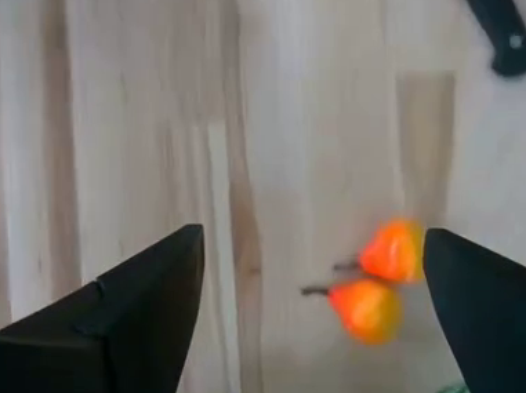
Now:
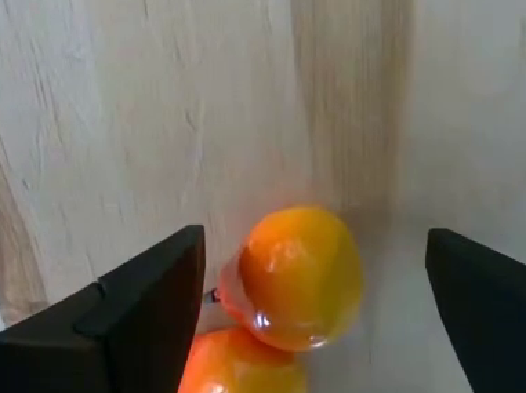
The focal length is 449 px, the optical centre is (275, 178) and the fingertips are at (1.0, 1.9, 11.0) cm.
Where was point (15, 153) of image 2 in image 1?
[259, 189]
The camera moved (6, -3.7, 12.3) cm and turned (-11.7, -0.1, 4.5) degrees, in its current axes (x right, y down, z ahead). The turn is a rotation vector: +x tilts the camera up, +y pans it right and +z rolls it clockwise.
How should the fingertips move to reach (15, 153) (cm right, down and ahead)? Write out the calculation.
Match in image 1: (259, 189)
Lens distortion: small
With the camera's turn undone = (259, 189) rotated by (11.7, 0.1, -4.5) degrees = (257, 98)
Disparity in x = 257 - 15 = 242 px
Pixels from centre = 257 - 275 = -18 px
Depth = (focal length · move right - pixels from centre · move ahead) / disparity = (449 · 6 - (-18) · 12.3) / 242 = (2694 - (-221.4)) / 242 = 2915.4 / 242 = 12.0 cm
Right of the camera = (x - centre x) · depth / focal length = (15 - 275) · 12.0 / 449 = -6.9 cm
Down from the camera = (y - centre y) · depth / focal length = (153 - 178) · 12.0 / 449 = -0.7 cm
From the fingertips = (right, down, depth) - fingertips = (-6.9, -0.7, 12.0) - (1.0, 1.9, 11.0) = (-7.9, -2.6, 1.0) cm
Would the fingertips close on that exact spot? no
